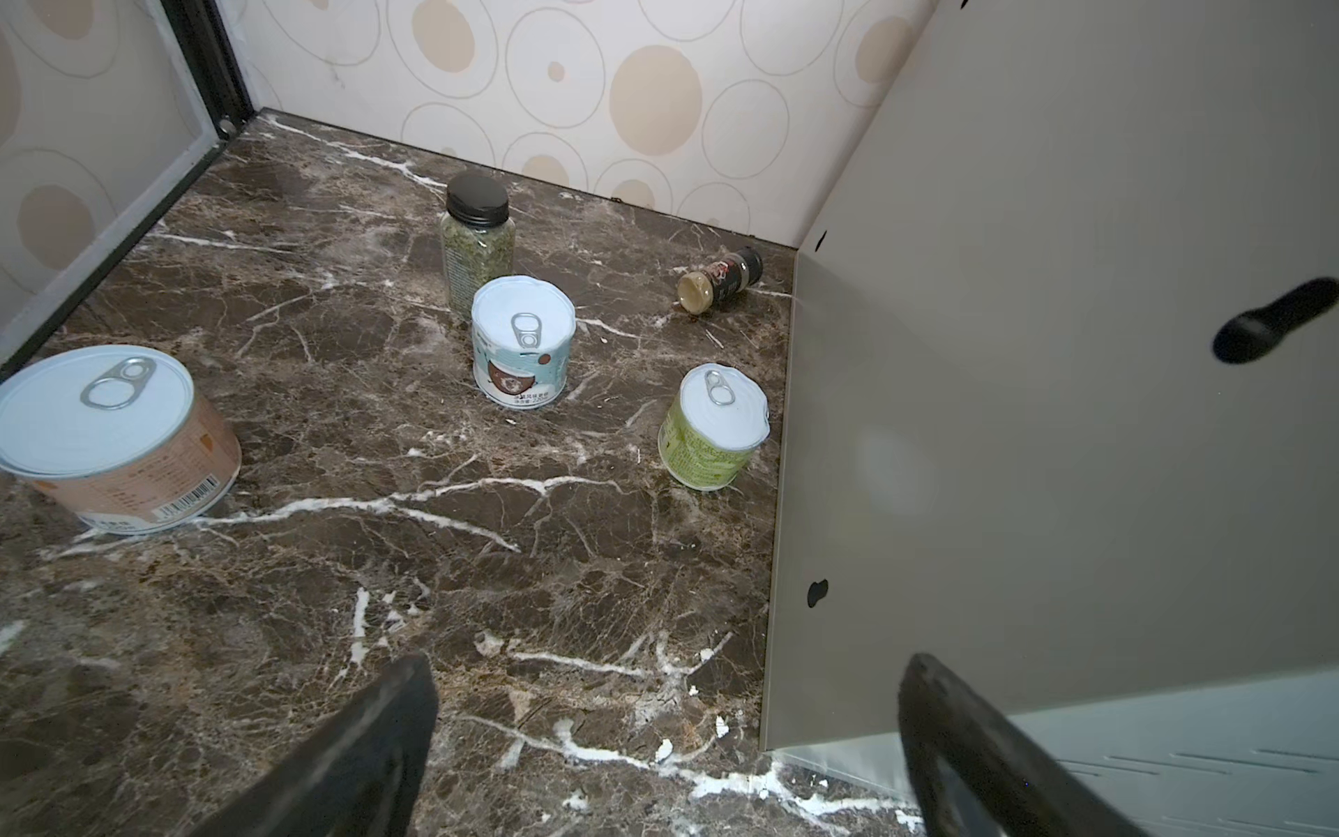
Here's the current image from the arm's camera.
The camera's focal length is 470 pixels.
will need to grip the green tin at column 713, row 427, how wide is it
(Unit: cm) Approximately 7.0 centimetres.
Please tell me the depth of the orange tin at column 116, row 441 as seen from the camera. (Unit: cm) Approximately 22.8 centimetres.
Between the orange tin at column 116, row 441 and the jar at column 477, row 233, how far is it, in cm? Approximately 22.1 centimetres.
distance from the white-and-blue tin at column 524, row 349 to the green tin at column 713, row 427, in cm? Approximately 14.5 centimetres.
